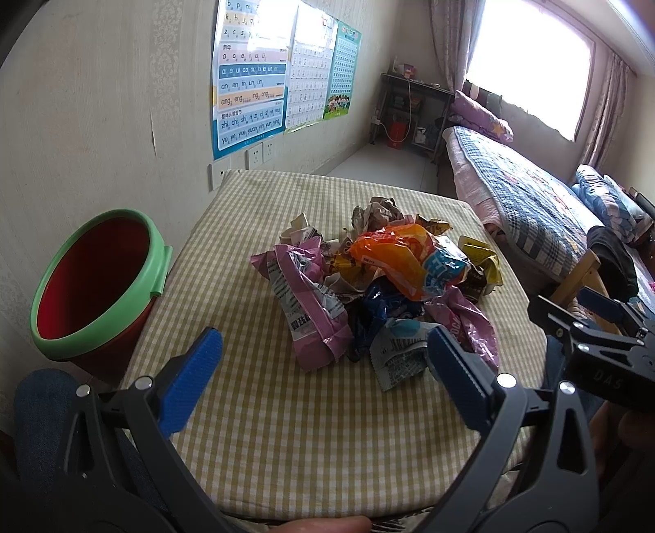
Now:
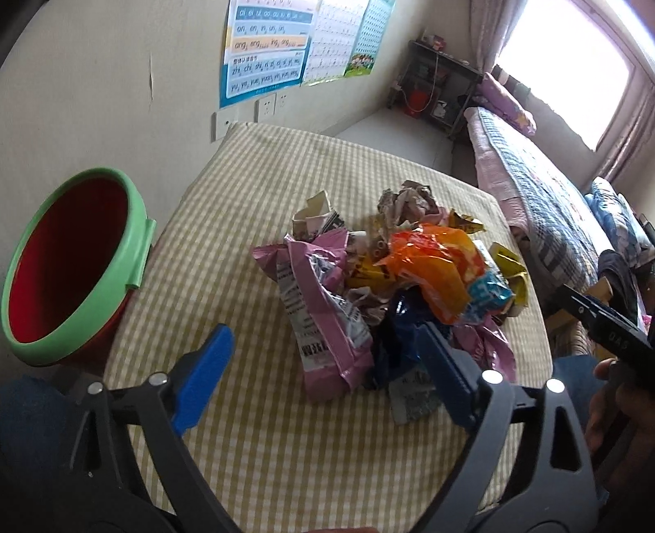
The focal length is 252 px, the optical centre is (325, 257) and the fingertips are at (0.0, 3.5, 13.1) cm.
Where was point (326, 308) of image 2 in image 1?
[305, 289]
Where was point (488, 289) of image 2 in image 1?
[441, 262]
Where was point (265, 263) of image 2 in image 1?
[259, 264]
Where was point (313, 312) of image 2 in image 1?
[295, 291]
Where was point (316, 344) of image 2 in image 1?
[301, 318]
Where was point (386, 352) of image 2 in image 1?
[363, 328]
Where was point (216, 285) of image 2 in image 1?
[223, 291]
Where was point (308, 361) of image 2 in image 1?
[296, 334]
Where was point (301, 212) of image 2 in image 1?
[287, 231]
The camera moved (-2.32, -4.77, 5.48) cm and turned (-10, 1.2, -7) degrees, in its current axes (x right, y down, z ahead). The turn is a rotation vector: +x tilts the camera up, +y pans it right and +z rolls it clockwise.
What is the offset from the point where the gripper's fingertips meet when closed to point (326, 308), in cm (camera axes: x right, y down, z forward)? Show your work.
Same point in image 1: (305, 289)
Lens distortion: small
Corrected for the turn = (305, 289) rotated by (10, -1.2, 7) degrees = (299, 242)
Shift in y = 242 - 308 = -66 px
Pixels from centre = 242 - 257 = -15 px
Depth = (focal length · move down - pixels from centre · move ahead) / shift = (252 · (-4.77) - (-15) · 5.48) / (-66) = (-1202.04 - (-82.2)) / (-66) = -1119.84 / (-66) = 17.0 cm
Right of the camera = (x - centre x) · depth / focal length = (326 - 325) · 17.0 / 252 = 0.1 cm
Down from the camera = (y - centre y) · depth / focal length = (308 - 257) · 17.0 / 252 = 3.4 cm
From the fingertips = (right, down, depth) - fingertips = (0.1, 3.4, 17.0) - (0.0, 3.5, 13.1) = (0.1, -0.1, 3.9) cm
Between the fingers? no
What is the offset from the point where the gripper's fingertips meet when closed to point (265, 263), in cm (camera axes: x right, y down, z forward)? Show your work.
Same point in image 1: (259, 264)
Lens distortion: small
Corrected for the turn = (259, 264) rotated by (10, -1.2, 7) degrees = (255, 211)
Shift in y = 211 - 263 = -52 px
Pixels from centre = 211 - 257 = -46 px
Depth = (focal length · move down - pixels from centre · move ahead) / shift = (252 · (-4.77) - (-46) · 5.48) / (-52) = (-1202.04 - (-252.08)) / (-52) = -949.96 / (-52) = 18.3 cm
Right of the camera = (x - centre x) · depth / focal length = (265 - 325) · 18.3 / 252 = -4.4 cm
Down from the camera = (y - centre y) · depth / focal length = (263 - 257) · 18.3 / 252 = 0.4 cm
From the fingertips = (right, down, depth) - fingertips = (-4.4, 0.4, 18.3) - (0.0, 3.5, 13.1) = (-4.4, -3.1, 5.2) cm
Between the fingers? no
